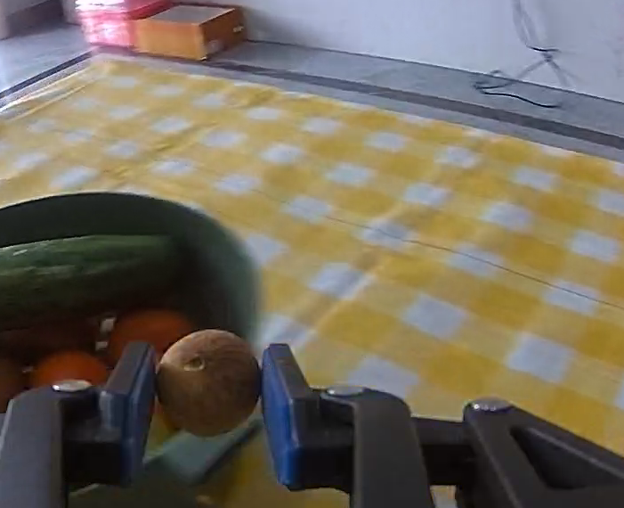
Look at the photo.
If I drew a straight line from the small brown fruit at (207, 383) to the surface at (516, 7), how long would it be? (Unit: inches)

roughly 64.8in

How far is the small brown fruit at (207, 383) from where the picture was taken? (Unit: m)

Around 0.137m.

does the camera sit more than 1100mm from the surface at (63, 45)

yes

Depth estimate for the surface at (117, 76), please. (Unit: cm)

It's 72.2cm away.

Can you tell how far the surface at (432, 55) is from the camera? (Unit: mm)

About 1750mm.

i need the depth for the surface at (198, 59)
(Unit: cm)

Somewhere near 195.9cm.

